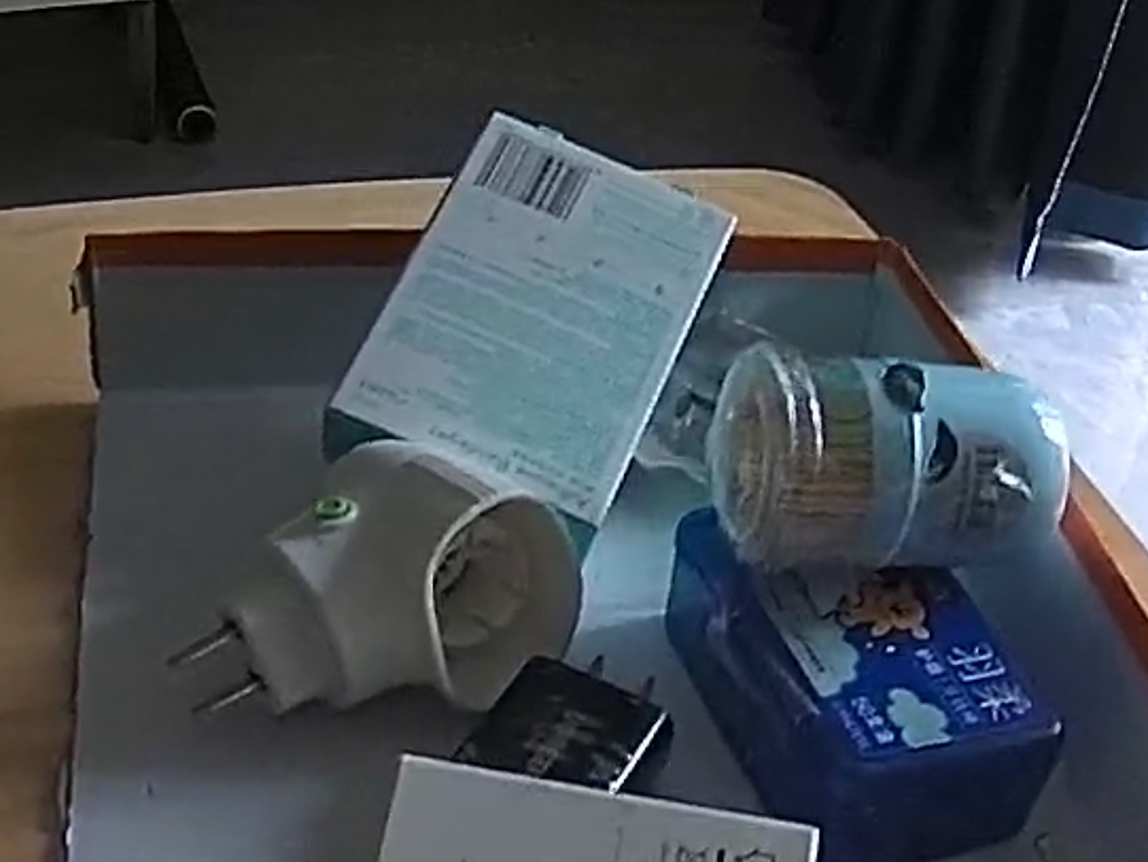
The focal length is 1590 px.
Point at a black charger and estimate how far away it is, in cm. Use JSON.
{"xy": [565, 733], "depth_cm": 29.6}
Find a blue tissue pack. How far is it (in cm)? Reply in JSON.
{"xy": [868, 691], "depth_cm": 29.3}
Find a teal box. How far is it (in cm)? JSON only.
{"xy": [540, 319], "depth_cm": 35.2}
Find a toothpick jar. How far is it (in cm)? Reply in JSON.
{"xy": [890, 457], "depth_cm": 29.1}
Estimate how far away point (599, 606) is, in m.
0.351
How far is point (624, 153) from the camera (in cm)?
135.7
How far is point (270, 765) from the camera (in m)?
0.313
